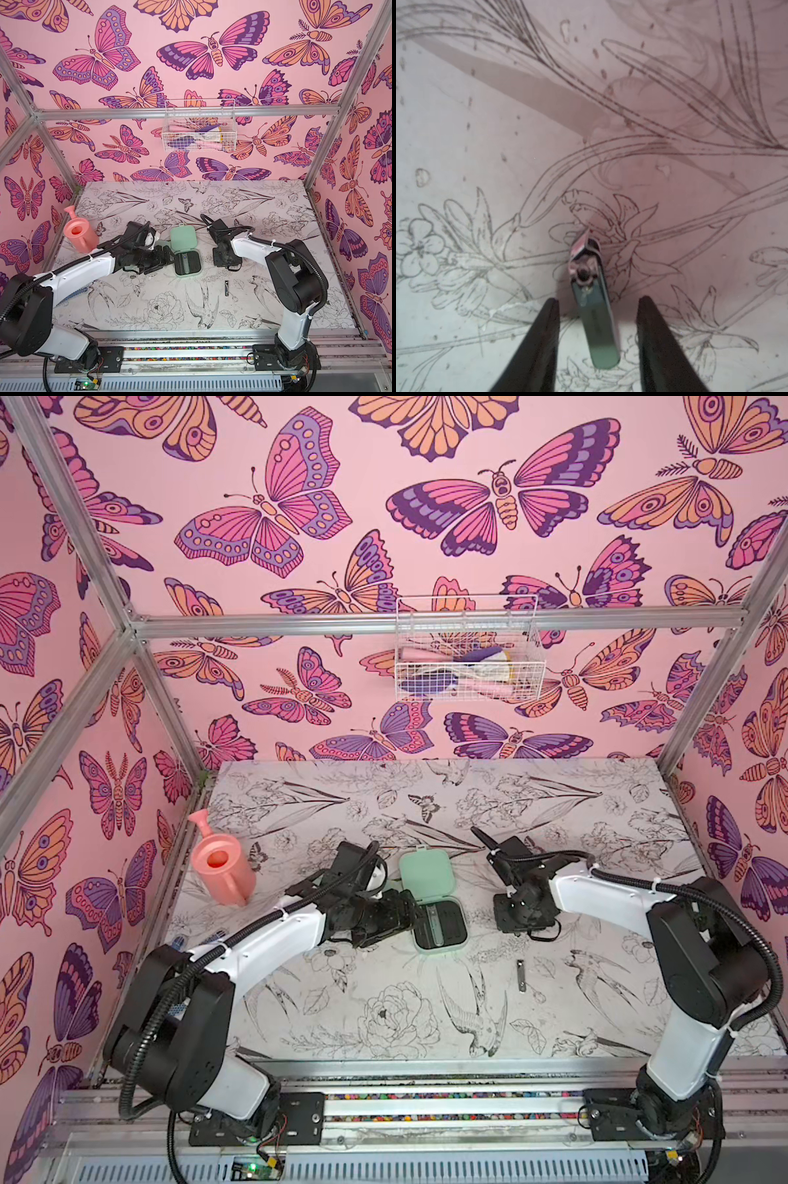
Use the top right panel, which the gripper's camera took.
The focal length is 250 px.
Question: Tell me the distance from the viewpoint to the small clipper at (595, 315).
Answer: Approximately 0.090 meters

